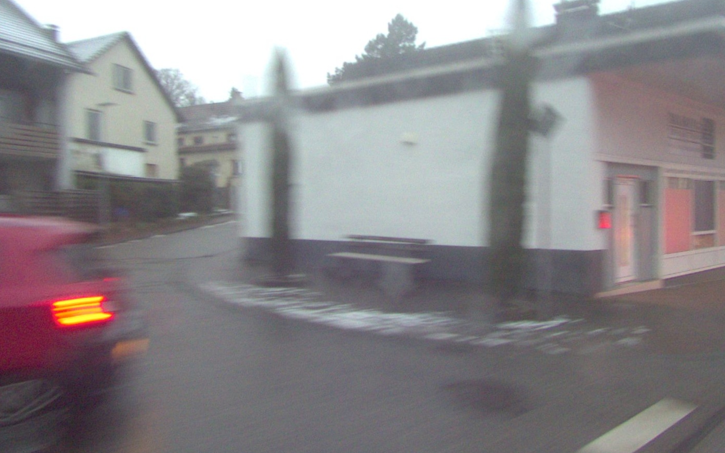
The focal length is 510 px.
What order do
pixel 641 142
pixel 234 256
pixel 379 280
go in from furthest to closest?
1. pixel 234 256
2. pixel 641 142
3. pixel 379 280

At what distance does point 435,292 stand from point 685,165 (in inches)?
280

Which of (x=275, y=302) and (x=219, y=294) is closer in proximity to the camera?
(x=275, y=302)

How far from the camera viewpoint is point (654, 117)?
38.2 ft

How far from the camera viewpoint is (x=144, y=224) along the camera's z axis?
2138cm

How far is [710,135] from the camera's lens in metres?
13.6

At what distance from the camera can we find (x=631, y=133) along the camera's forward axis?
1084 cm

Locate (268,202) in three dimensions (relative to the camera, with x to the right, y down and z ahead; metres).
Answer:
(-1.79, -0.43, 9.66)

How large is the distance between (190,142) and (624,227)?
42.9 m

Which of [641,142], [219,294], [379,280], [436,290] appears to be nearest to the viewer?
[219,294]

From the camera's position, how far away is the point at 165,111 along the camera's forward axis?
1293 inches

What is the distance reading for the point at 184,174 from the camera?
28056mm

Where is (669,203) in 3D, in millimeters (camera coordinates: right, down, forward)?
(6593, -463, 11549)

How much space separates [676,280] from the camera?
1182 centimetres

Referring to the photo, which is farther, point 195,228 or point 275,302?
point 195,228

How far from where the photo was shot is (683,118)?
1253 cm

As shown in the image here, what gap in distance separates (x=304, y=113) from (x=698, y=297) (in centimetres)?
883

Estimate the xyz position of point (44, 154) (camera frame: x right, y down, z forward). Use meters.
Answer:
(-11.86, -2.59, 18.48)

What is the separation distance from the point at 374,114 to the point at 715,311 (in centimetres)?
713

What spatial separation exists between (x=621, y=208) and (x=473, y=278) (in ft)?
10.8

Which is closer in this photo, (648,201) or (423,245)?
(423,245)

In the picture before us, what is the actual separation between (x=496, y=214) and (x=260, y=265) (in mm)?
6206

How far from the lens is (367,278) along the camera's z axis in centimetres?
1045
